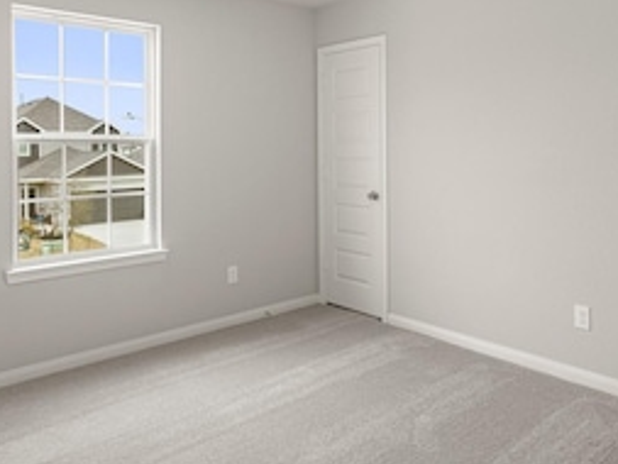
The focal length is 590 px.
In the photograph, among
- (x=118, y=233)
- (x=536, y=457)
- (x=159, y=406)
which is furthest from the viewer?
(x=118, y=233)

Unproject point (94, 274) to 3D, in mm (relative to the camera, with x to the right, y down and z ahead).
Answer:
(-1331, 230, 3764)

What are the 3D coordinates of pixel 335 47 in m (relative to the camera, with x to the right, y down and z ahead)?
(0.22, -1.51, 4.58)

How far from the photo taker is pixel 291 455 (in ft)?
8.91

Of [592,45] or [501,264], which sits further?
[501,264]

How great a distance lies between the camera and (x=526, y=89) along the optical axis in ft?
11.2

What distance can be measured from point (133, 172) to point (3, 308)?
1.13 m

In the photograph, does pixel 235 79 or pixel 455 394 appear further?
pixel 235 79

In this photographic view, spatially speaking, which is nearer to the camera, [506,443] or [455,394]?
[506,443]

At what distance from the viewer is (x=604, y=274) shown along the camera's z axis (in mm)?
3228

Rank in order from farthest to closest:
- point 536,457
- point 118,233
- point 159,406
point 118,233 → point 159,406 → point 536,457

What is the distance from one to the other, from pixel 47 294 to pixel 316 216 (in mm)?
2201

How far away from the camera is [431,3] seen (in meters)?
3.85

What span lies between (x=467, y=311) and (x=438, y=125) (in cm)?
124

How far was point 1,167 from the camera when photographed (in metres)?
3.34

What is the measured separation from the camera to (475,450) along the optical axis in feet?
8.94

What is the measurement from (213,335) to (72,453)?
5.23 feet

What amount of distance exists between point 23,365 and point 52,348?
17 centimetres

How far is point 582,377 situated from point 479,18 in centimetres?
220

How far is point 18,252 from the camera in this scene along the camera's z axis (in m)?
3.54

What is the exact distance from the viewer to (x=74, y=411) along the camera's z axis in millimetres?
3163

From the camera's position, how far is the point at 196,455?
2.73 m

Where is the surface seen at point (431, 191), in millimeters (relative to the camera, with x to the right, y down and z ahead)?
(851, -309, 4062)
